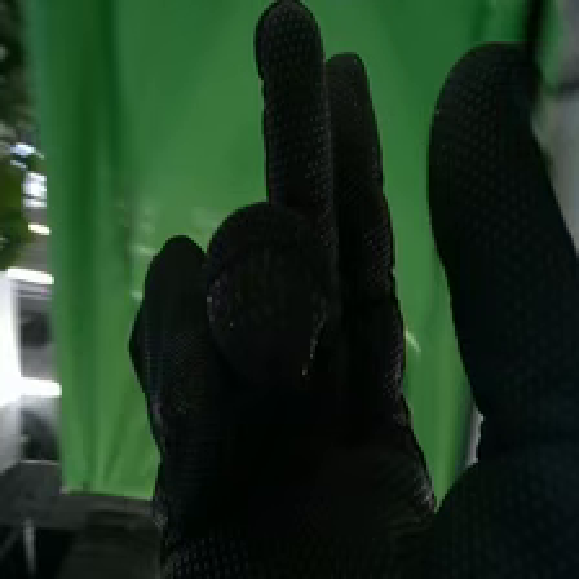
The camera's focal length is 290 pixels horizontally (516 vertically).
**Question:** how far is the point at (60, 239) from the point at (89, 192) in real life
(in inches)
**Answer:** ~5.2 in

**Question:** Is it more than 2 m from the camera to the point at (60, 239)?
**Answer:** No

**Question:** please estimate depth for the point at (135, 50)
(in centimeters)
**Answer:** ~99.6 cm

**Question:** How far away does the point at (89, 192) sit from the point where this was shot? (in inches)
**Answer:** ~41.3 in

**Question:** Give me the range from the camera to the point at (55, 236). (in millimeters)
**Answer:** ~1022 mm

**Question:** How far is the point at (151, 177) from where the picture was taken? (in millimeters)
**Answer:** ~1077 mm

